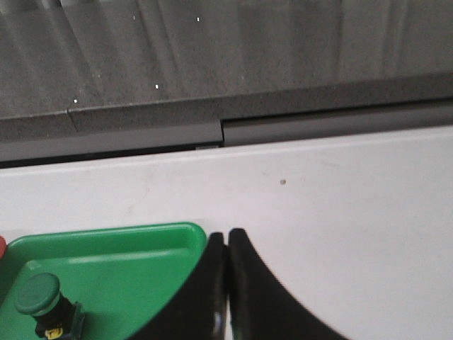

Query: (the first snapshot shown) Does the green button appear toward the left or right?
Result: Left
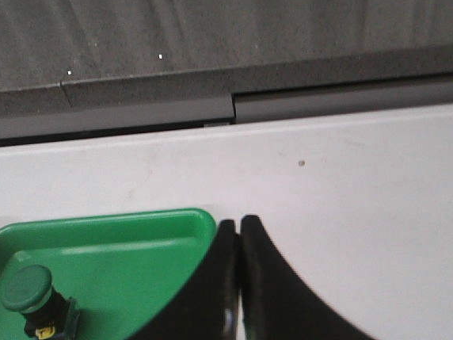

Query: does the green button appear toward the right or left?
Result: Left
